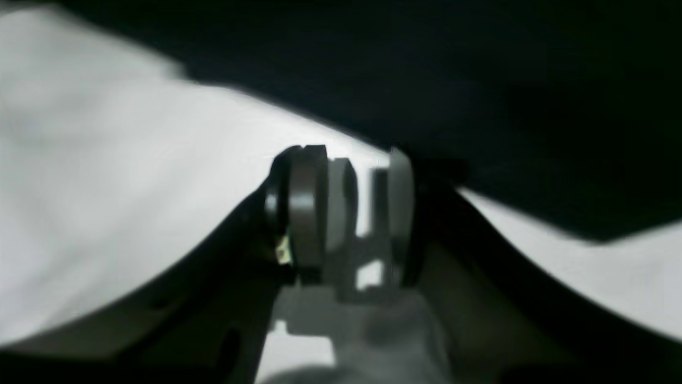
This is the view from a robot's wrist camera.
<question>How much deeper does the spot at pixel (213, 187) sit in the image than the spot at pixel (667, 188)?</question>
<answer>54 mm</answer>
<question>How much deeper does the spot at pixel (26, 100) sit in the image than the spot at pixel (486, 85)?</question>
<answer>61 mm</answer>
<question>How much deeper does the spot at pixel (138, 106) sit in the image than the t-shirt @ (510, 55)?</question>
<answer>52 mm</answer>
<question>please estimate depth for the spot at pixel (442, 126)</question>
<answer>150 mm</answer>
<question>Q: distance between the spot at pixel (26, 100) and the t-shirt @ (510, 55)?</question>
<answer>271 mm</answer>
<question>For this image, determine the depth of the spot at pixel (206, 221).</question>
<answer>191 mm</answer>
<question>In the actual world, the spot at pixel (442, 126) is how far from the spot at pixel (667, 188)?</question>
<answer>99 mm</answer>
